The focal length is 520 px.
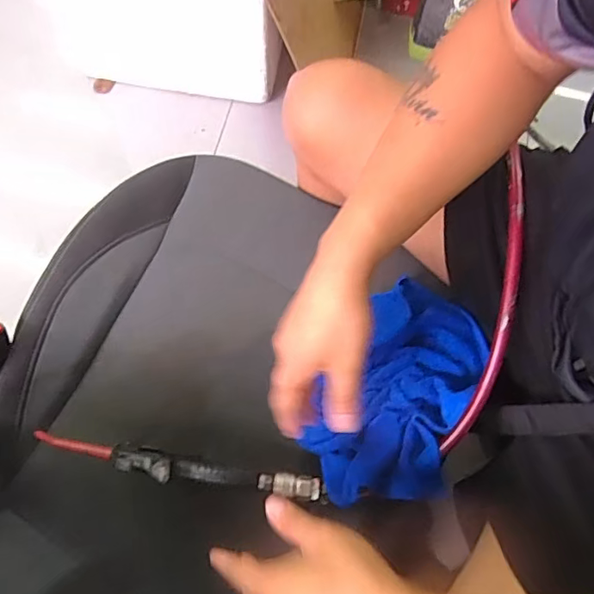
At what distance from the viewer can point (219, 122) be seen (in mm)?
1055

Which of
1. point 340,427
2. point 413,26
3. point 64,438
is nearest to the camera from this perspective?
point 340,427

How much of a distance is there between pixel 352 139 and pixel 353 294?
0.17 m

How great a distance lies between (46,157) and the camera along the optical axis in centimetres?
114.2

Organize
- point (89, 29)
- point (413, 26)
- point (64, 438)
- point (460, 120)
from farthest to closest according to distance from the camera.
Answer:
point (413, 26) → point (89, 29) → point (64, 438) → point (460, 120)

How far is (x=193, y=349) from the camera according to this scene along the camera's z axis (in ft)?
1.94

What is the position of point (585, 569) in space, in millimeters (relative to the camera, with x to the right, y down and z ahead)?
(276, 260, 498)

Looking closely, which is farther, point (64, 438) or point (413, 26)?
point (413, 26)

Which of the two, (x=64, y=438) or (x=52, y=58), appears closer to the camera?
(x=64, y=438)

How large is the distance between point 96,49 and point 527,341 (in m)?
0.95

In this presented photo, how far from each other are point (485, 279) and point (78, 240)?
45.7cm

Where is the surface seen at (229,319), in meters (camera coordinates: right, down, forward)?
(-0.077, 0.026, 0.593)

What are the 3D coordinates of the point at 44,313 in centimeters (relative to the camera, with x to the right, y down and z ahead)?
(-27.5, 1.8, 56.7)

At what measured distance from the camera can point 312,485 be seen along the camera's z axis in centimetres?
52.3

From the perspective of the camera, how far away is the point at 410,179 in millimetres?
382

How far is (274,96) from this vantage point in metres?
1.05

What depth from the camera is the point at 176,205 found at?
0.63 metres

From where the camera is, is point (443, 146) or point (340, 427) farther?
point (340, 427)

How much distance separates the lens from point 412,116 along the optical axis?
0.38m

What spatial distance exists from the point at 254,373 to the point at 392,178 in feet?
0.97

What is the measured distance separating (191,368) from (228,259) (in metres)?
0.13

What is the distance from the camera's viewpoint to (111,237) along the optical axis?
23.44 inches

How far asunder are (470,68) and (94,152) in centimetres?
100.4
